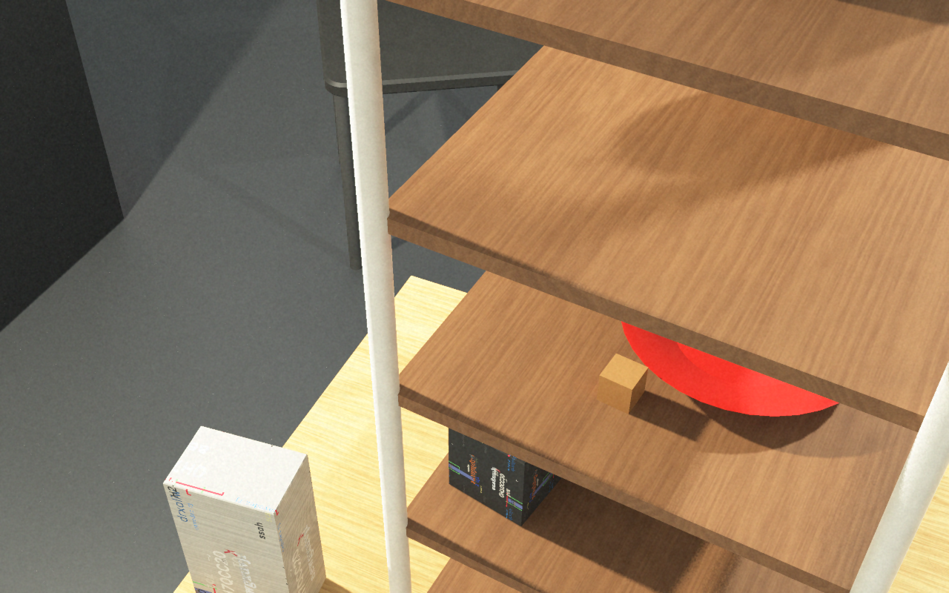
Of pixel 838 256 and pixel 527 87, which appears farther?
pixel 527 87

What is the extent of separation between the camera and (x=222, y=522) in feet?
2.758

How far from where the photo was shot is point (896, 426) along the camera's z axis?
2.295 feet

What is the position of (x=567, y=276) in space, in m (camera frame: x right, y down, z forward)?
(0.049, -0.010, 0.582)

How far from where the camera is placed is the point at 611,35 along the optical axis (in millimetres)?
478

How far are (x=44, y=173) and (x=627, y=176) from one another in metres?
1.822

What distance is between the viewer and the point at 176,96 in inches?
112.07

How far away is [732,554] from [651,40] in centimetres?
45.5

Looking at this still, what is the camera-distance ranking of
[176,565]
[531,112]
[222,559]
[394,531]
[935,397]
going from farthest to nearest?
[176,565] > [222,559] > [394,531] > [531,112] > [935,397]

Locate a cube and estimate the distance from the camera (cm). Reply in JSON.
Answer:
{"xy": [622, 383], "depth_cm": 69.4}

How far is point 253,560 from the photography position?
0.865 metres

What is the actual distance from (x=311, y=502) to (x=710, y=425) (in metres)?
0.347

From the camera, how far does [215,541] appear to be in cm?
86.3

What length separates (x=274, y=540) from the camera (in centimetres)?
83.4

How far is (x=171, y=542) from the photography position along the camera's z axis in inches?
72.67

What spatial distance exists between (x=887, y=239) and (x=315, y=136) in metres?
2.229

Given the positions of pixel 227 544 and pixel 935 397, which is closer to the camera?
pixel 935 397

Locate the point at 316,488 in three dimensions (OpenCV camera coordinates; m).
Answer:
(-0.148, 0.181, 1.037)
